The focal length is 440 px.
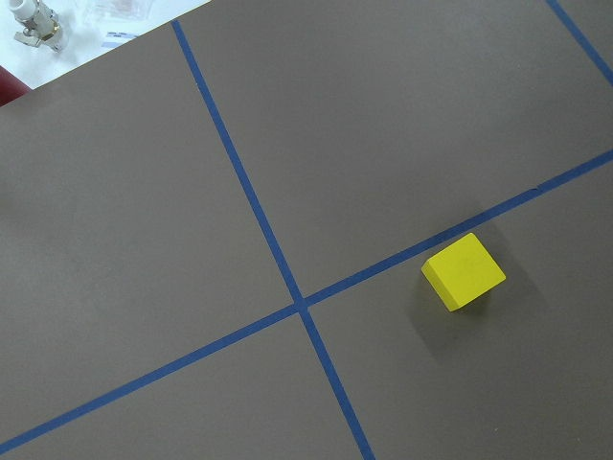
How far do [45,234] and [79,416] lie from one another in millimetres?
210

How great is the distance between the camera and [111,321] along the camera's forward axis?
0.483 m

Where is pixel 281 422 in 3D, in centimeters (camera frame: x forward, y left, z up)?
(43.5, 2.5, -18.6)

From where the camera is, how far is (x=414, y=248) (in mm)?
458

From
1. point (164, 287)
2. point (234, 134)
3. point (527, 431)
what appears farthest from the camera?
point (234, 134)

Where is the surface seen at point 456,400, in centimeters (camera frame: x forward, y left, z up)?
(41.9, -14.1, -15.9)

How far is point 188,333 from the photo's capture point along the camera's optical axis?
468 millimetres

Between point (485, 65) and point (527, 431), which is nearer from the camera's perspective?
point (527, 431)

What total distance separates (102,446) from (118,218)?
0.241 meters

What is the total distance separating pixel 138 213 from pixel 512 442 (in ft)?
1.474

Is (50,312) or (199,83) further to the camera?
(199,83)

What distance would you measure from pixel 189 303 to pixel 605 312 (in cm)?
41.3

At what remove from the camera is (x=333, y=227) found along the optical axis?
0.475m

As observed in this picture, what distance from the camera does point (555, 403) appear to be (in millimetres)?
407

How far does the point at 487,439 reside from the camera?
0.408m

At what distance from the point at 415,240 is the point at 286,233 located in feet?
0.444

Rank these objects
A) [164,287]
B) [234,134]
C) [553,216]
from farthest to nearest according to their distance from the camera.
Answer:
[234,134], [164,287], [553,216]

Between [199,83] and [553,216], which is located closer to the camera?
[553,216]

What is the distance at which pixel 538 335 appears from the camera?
42.3 centimetres

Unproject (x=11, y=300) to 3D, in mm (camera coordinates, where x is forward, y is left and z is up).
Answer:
(505, 336, -78)

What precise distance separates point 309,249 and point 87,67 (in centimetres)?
37.7

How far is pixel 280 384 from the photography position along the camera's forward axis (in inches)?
17.46

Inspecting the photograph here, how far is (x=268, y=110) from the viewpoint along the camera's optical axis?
0.519 m
